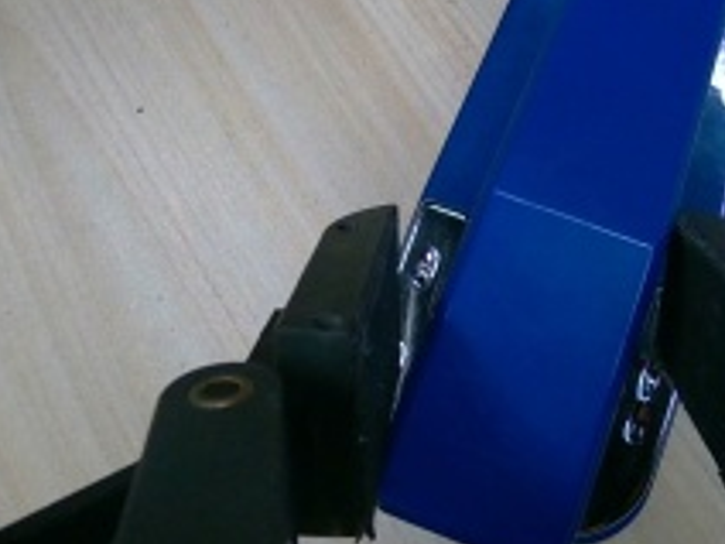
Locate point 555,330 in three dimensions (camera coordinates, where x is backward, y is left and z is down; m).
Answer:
(-0.089, -0.024, 0.007)

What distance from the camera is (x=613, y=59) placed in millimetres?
98

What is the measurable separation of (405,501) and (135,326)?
0.267 feet

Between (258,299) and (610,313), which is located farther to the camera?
(258,299)

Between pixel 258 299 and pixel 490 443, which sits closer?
pixel 490 443

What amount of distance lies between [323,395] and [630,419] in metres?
0.076

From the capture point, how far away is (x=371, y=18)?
158 mm

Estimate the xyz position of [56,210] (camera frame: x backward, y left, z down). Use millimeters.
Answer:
(-167, 64, -13)

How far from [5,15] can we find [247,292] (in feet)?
0.285

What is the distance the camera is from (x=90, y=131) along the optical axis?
6.61 inches

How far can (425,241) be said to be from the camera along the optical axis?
122mm

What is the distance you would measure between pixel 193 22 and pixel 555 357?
11.8cm

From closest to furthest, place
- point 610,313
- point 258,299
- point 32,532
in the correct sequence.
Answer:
point 32,532, point 610,313, point 258,299

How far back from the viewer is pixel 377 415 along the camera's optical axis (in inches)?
3.37

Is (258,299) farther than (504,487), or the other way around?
(258,299)

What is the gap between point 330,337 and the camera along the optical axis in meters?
0.073

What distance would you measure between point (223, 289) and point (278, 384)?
8.7 cm

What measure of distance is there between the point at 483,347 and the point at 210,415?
1.43 inches

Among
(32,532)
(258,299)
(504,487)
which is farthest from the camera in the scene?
(258,299)

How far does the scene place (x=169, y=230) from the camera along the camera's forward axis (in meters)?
0.161

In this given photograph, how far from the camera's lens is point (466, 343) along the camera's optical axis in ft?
0.302

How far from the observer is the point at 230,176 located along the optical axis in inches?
6.29

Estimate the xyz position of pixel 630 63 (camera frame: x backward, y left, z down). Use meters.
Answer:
(-0.098, -0.037, -0.029)
